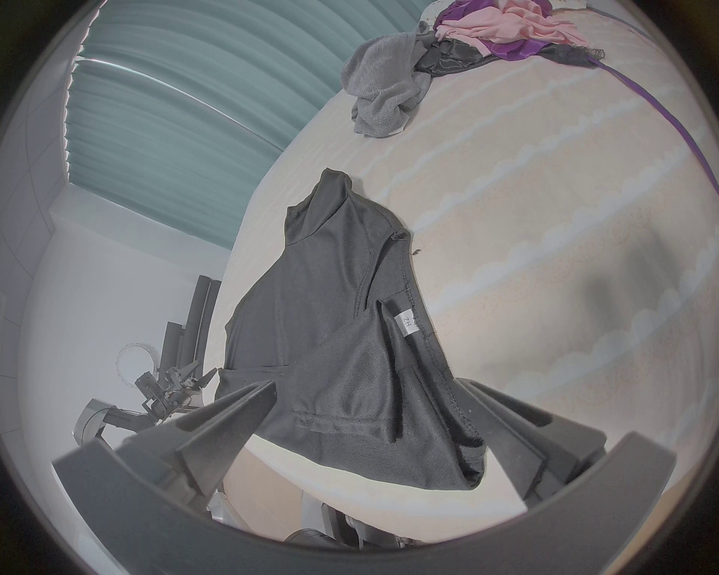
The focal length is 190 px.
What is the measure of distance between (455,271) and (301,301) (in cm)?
20.4

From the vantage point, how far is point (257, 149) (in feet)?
4.210

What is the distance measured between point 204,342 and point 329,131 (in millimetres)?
2313

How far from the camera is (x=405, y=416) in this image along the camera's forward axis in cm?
12.6

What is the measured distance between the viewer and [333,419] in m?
0.157

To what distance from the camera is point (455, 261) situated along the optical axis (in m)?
0.143

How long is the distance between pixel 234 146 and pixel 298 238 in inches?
66.18

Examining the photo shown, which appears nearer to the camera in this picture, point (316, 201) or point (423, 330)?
point (423, 330)

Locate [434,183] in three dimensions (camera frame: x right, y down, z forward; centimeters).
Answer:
(7.7, -10.6, 17.6)

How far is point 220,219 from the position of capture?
192.9cm

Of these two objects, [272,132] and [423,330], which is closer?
[423,330]

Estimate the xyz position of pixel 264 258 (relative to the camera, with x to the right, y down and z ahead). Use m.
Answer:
(-0.243, -0.075, 0.469)

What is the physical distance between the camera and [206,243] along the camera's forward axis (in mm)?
2168

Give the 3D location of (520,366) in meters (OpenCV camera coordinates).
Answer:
(0.098, 0.048, 0.092)

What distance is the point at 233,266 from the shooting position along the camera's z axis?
0.833m

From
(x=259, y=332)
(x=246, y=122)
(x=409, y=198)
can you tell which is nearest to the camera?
(x=409, y=198)

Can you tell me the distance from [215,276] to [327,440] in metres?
2.685

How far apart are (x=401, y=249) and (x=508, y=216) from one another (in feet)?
0.313

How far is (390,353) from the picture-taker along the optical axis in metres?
0.147

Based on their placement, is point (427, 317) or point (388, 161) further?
point (388, 161)

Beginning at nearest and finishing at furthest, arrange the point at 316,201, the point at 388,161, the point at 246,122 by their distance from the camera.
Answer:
1. the point at 388,161
2. the point at 316,201
3. the point at 246,122

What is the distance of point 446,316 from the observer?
0.136 metres

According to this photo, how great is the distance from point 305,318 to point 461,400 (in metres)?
0.210
